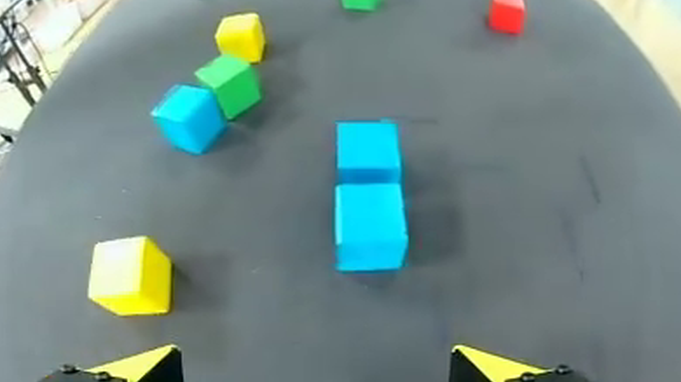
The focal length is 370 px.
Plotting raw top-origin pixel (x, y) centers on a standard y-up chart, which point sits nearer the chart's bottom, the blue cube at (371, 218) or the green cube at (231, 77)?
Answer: The green cube.
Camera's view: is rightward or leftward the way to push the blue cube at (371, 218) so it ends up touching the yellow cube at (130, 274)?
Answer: Leftward.
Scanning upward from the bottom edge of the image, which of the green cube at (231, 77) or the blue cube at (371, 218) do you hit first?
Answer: The blue cube.
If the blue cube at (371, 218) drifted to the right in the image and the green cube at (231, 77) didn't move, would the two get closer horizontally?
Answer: No.
